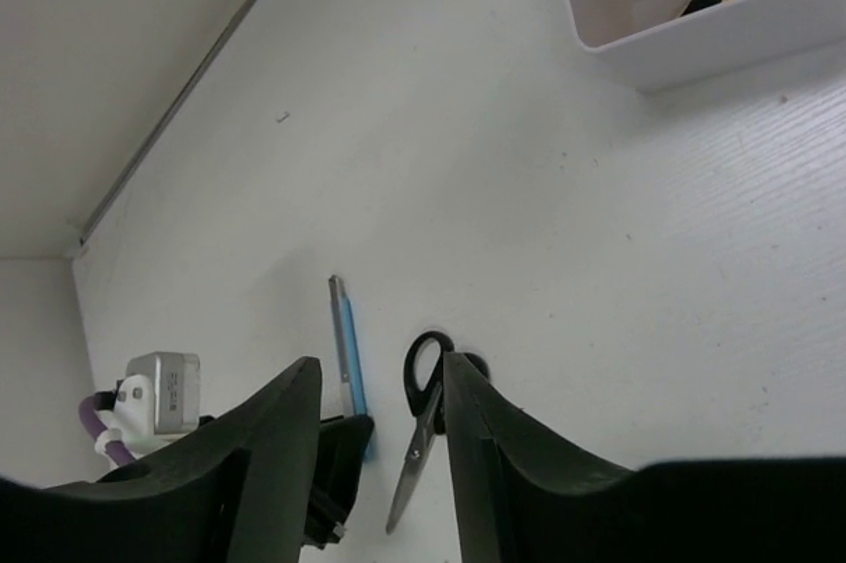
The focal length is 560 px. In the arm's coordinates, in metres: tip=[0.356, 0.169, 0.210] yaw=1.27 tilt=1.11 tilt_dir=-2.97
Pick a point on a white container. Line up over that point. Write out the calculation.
White container: pixel (627, 0)
Spot straight below the gripper: (635, 341)
Error right in the image ≈ 0.011 m
Error up in the image ≈ 0.168 m
Image right, in the arm's axes = (cos(yaw), sin(yaw)) = (cos(1.27), sin(1.27)) = (0.296, 0.955)
Image up, in the arm's axes = (-sin(yaw), cos(yaw)) = (-0.955, 0.296)
Move = error right × image right + error up × image up = 0.011 × (0.296, 0.955) + 0.168 × (-0.955, 0.296) = (-0.157, 0.060) m
Goal = tip + move = (0.356, 0.169) + (-0.157, 0.060) = (0.199, 0.229) m
Length of the move = √((-0.157)² + 0.060²) = 0.168 m
Lined up already (within 0.02 m)? 0.168 ≥ 0.02, so no
